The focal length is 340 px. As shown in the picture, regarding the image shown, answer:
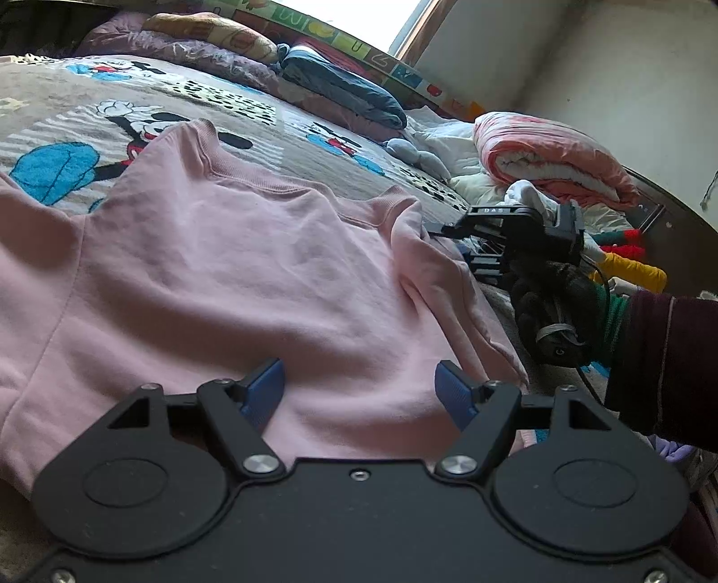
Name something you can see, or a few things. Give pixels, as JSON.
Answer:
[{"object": "bed", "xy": [278, 130]}]

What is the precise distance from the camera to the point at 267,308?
167 mm

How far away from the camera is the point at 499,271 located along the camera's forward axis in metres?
0.336

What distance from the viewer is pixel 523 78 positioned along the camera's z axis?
1.615 meters

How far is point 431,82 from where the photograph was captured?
5.086 ft

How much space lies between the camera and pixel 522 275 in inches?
11.92

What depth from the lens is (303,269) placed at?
0.215 metres

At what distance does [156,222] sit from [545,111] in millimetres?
2054

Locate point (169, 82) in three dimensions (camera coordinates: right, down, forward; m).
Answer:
(-0.437, -0.472, 0.565)

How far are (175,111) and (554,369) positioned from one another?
0.613 metres

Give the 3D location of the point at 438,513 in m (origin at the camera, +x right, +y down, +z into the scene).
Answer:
(0.014, 0.039, 0.048)

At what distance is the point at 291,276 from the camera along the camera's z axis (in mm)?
202

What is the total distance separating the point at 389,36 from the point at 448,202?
4.447 ft

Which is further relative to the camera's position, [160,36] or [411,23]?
[411,23]

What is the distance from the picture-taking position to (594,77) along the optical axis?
120.8 centimetres

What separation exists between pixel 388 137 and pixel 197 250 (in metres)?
1.203

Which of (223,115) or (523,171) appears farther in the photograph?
(523,171)

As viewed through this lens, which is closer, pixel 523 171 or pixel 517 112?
pixel 523 171
